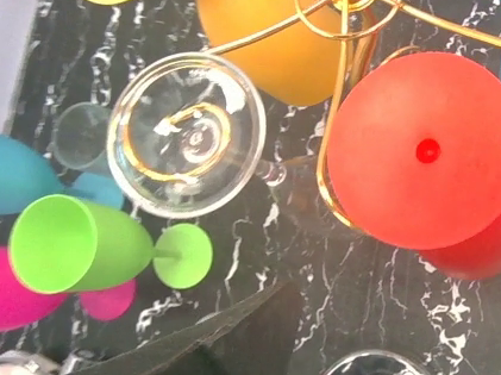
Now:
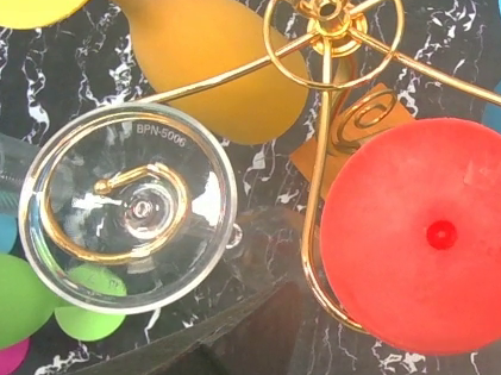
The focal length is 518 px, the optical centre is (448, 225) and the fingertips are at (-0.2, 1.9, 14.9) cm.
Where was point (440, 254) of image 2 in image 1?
[427, 167]
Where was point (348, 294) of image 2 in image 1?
[350, 203]
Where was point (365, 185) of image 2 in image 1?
[364, 111]
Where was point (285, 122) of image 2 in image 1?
[328, 82]
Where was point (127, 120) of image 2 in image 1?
[183, 68]
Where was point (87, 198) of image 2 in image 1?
[156, 129]
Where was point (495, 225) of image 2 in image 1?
[472, 141]
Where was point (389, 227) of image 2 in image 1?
[384, 145]
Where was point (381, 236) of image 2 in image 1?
[377, 153]
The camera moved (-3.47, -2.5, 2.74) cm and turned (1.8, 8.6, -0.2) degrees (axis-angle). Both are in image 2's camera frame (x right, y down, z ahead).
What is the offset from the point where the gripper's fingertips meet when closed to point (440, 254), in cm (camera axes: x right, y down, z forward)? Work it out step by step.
In image 1: (427, 167)
Lens distortion: small
With the camera's turn undone = (427, 167) rotated by (-1.8, -8.6, 0.2) degrees = (348, 182)
Shift in x = 348 − 440 = -92 px
Pixels from centre = 348 − 448 = -100 px
Depth = (focal length × move right − pixels from centre × move ahead) ÷ shift = (518 × (-3.47) − (-100) × 2.74) ÷ (-92) = (-1797.46 − (-274)) ÷ (-92) = -1523.46 ÷ (-92) = 16.6 cm
Right of the camera = (x − centre x) × depth ÷ focal length = (440 − 448) × 16.6 ÷ 518 = -0.3 cm
Down from the camera = (y − centre y) × depth ÷ focal length = (254 − 225) × 16.6 ÷ 518 = 0.9 cm
Offset = (right, down, depth) − fingertips = (-0.3, 0.9, 16.6) − (-0.2, 1.9, 14.9) = (-0.1, -1.0, 1.7) cm
Between the fingers? no
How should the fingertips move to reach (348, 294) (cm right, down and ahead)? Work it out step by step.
In image 1: (350, 203)
Lens distortion: small
With the camera's turn undone = (350, 203) rotated by (-1.8, -8.6, 0.2) degrees = (267, 218)
Shift in x = 267 − 348 = -81 px
Pixels from centre = 267 − 448 = -181 px
Depth = (focal length × move right − pixels from centre × move ahead) ÷ shift = (518 × (-3.47) − (-181) × 2.74) ÷ (-81) = (-1797.46 − (-495.94)) ÷ (-81) = -1301.52 ÷ (-81) = 16.1 cm
Right of the camera = (x − centre x) × depth ÷ focal length = (348 − 448) × 16.1 ÷ 518 = -3.1 cm
Down from the camera = (y − centre y) × depth ÷ focal length = (294 − 225) × 16.1 ÷ 518 = 2.1 cm
Offset = (right, down, depth) − fingertips = (-3.1, 2.1, 16.1) − (-0.2, 1.9, 14.9) = (-2.9, 0.2, 1.2) cm
Between the fingers? maybe
